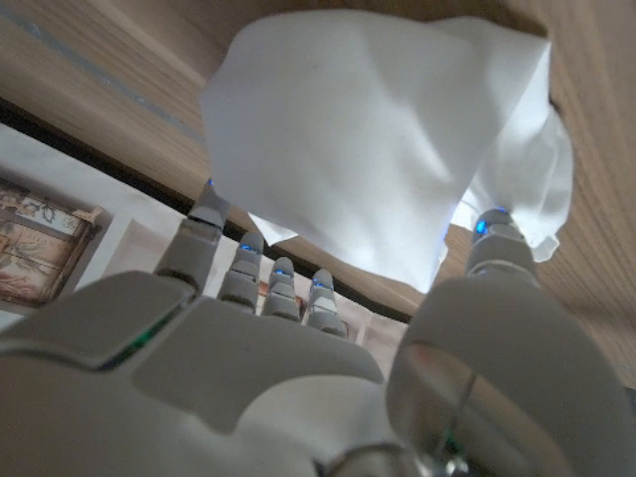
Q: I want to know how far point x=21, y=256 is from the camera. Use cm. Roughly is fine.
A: 36 centimeters.
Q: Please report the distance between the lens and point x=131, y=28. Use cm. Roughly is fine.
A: 17 centimeters.
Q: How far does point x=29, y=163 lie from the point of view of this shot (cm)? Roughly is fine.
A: 36 centimeters.
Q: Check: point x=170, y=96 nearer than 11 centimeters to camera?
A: Nope.
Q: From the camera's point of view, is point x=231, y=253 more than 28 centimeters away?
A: Yep.
